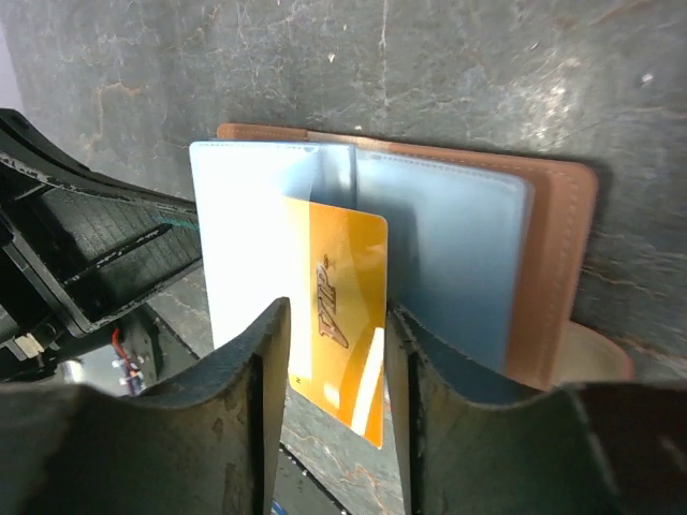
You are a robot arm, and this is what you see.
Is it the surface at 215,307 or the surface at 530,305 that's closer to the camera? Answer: The nearer one is the surface at 530,305.
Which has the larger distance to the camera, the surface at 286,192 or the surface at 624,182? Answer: It's the surface at 286,192.
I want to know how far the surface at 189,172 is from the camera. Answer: Roughly 24.3 centimeters from the viewpoint.
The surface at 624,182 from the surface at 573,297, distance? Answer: Just about 3.2 centimeters.
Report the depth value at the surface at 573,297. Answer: About 11.1 centimeters.
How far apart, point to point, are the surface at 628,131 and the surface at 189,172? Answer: About 21.5 centimeters.
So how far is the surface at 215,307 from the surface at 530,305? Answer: Approximately 14.5 centimeters.
